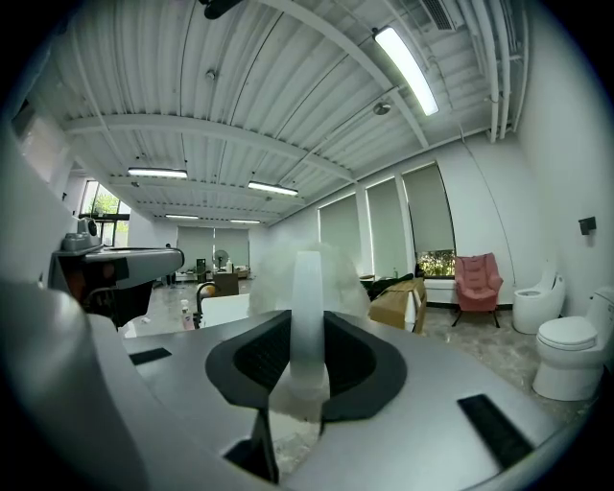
Is distance camera to the spot at pixel (185, 269) smaller than 330 cm? Answer: no
How far is the spot at pixel (397, 297) from where the picture was taken? Answer: 126 cm
What's the z-distance of the spot at pixel (338, 194) from the camera? Answer: 388 cm
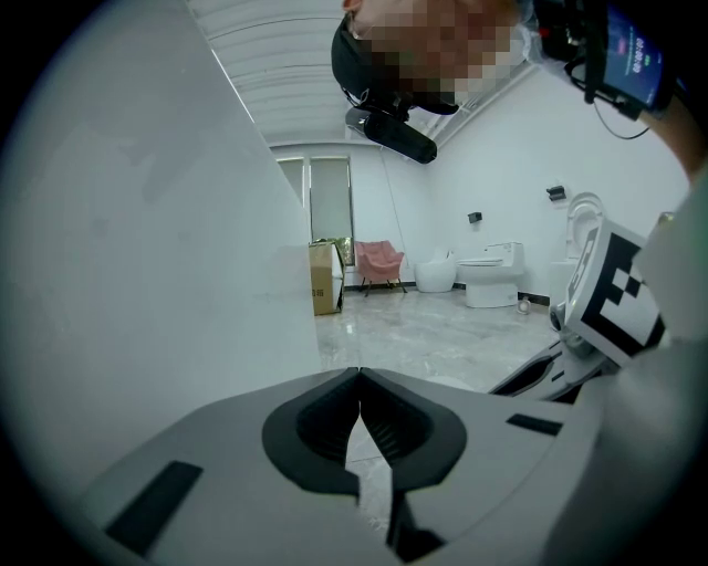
Is distance camera to the white toilet at (493, 278) smaller than 200 cm? Answer: yes
How far is the spot at pixel (407, 331) from where the picture was taken? Answer: 101 cm
What's the z-distance of the spot at pixel (509, 262) from the camera? Answer: 123 cm
